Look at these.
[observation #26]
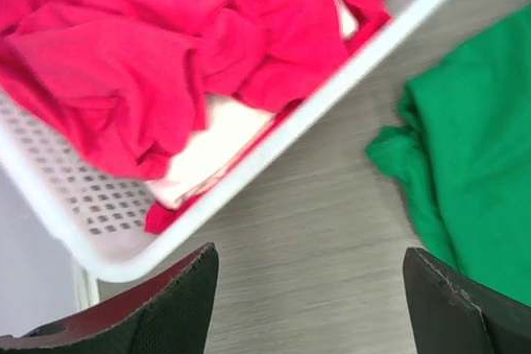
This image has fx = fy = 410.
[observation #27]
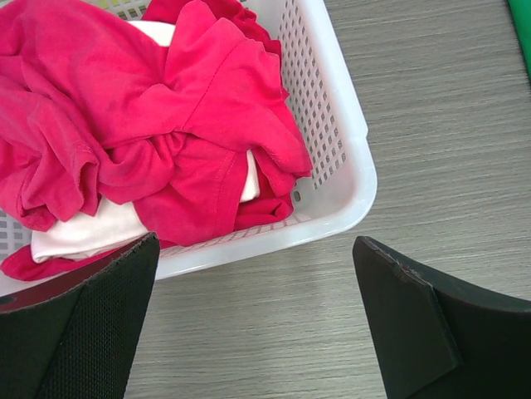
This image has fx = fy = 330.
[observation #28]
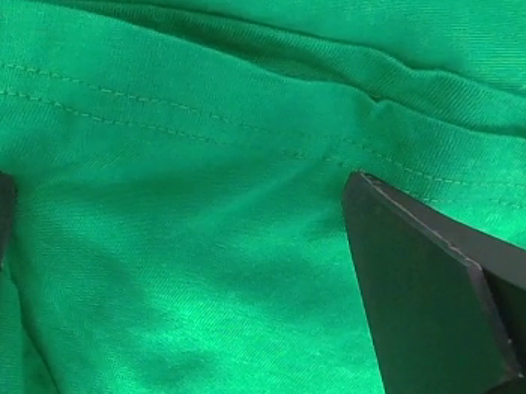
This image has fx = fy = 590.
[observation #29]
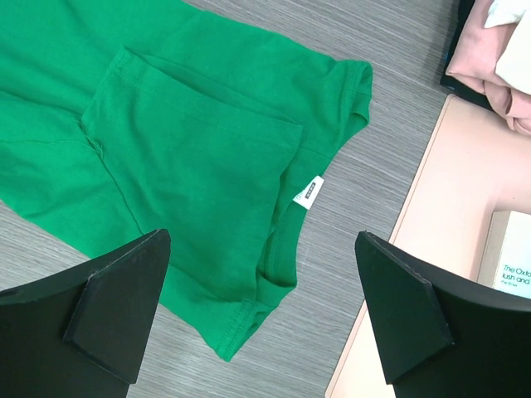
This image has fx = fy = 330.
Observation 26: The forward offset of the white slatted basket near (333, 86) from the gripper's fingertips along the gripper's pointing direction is 14.2 cm.
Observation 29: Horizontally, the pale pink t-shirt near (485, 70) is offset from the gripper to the right.
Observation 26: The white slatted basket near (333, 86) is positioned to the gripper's right.
